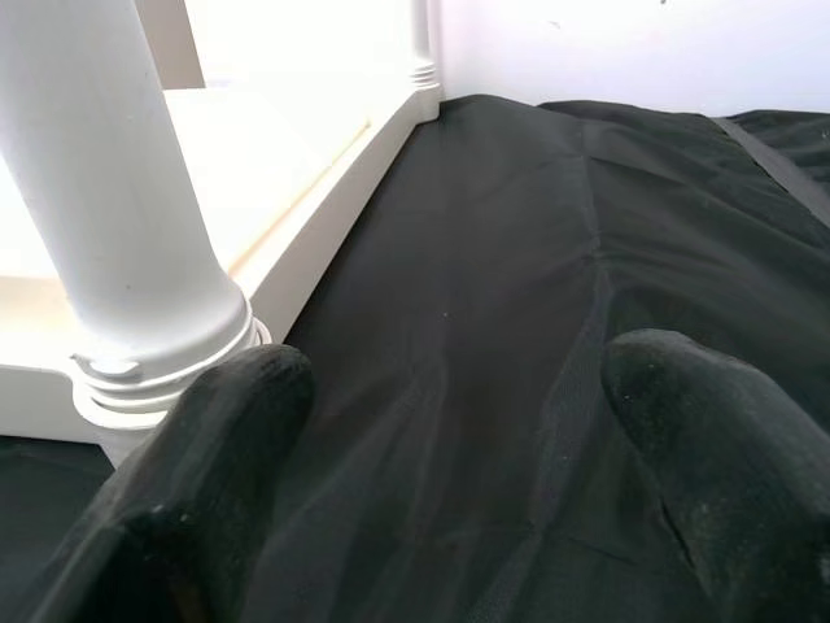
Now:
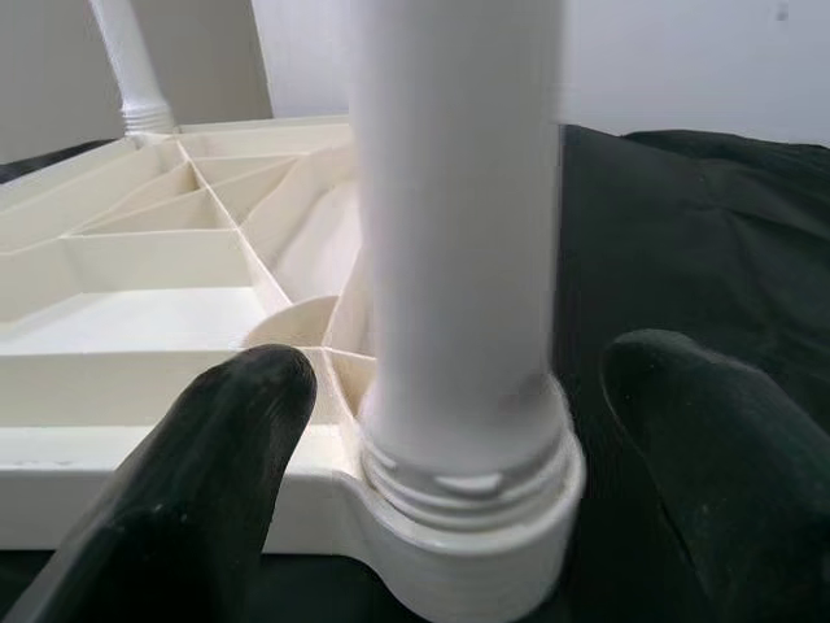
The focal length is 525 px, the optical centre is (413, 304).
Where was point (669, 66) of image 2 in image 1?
[573, 42]
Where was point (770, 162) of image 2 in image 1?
[656, 128]
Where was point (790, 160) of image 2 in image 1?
[672, 126]
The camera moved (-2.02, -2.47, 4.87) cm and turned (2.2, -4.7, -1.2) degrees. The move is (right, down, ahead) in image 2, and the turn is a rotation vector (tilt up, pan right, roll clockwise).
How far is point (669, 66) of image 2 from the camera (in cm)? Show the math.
In image 1: (573, 42)
Lens distortion: small
With the camera's turn undone = (573, 42) rotated by (-2.2, 4.7, 1.2) degrees = (623, 63)
Shift in x = 623 - 669 = -46 px
Pixels from centre = 623 - 413 = 210 px
Depth = (focal length * move right - pixels from centre * move ahead) / shift = (525 * (-2.02) - 210 * 4.87) / (-46) = (-1060.5 - 1022.7) / (-46) = -2083.2 / (-46) = 45.3 cm
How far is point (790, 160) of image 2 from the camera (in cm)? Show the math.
In image 1: (672, 126)
Lens distortion: small
With the camera's turn undone = (672, 126) rotated by (-2.2, 4.7, 1.2) degrees = (728, 147)
Shift in x = 728 - 790 = -62 px
Pixels from centre = 728 - 413 = 315 px
Depth = (focal length * move right - pixels from centre * move ahead) / shift = (525 * (-2.02) - 315 * 4.87) / (-62) = (-1060.5 - 1534.05) / (-62) = -2594.55 / (-62) = 41.8 cm
